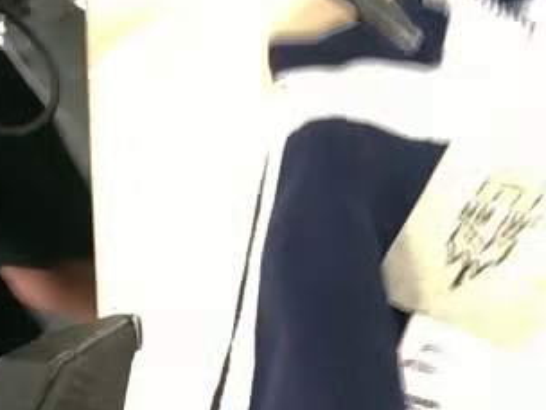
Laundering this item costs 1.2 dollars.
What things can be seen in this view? Navy and white material, a cream piece with dark markings, gripper fingers, black clothing
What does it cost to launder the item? 1.2 dollars
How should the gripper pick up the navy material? Pinch it gently at an edge and lift slowly so it doesn't snag or pull the pale pieces beside it.
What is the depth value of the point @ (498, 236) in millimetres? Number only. 207
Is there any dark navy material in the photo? Yes, there is.
